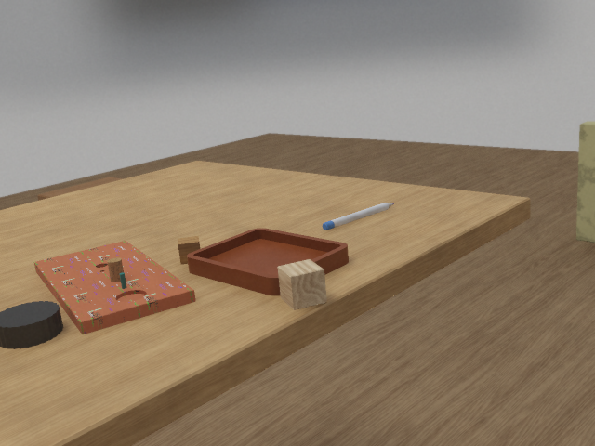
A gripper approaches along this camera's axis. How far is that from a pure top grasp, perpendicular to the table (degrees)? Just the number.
74
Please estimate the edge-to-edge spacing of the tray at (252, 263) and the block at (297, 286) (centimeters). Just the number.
0.7
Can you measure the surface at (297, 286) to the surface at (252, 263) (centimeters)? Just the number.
12.5
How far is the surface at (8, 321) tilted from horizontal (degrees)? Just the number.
0
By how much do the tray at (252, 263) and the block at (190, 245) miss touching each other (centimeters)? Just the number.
0.8
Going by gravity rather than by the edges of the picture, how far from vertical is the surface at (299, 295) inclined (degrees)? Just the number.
0
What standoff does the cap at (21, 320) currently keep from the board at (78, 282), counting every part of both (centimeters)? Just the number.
0.9
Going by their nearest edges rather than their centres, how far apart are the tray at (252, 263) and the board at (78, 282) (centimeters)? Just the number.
2.6
